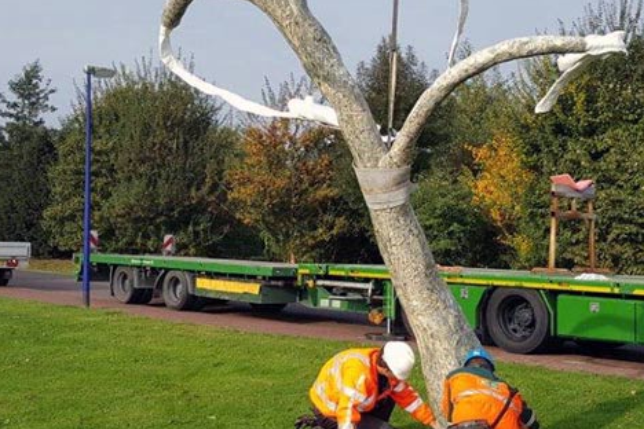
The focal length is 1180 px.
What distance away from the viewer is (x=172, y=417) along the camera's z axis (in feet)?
38.5

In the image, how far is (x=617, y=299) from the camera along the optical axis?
1634 cm

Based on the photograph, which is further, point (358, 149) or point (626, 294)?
point (626, 294)

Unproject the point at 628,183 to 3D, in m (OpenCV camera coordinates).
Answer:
(7.16, -0.72, 27.17)

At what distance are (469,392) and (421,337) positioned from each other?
1.03m

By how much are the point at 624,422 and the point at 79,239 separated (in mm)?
32903

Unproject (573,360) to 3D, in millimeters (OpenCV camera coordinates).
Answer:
(3644, 2130, 17011)

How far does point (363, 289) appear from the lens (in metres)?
20.1

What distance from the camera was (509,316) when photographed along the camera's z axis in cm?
1803

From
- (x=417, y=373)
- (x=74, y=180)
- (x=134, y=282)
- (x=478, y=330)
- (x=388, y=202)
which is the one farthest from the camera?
(x=74, y=180)

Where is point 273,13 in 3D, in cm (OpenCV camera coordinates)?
(-37, -153, 892)

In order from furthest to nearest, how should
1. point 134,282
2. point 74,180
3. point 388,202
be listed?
point 74,180 > point 134,282 > point 388,202

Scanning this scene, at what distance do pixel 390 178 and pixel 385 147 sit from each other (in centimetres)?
28

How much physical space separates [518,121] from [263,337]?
1262 cm

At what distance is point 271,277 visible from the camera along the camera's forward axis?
2197 centimetres

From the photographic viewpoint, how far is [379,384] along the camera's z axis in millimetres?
9251

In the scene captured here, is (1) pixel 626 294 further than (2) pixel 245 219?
No

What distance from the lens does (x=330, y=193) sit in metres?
34.9

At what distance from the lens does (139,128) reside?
38.8m

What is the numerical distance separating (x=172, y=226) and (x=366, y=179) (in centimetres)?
3027

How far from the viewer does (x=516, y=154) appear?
29.3 m

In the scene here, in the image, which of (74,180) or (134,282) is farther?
(74,180)

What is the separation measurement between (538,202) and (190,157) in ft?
46.3
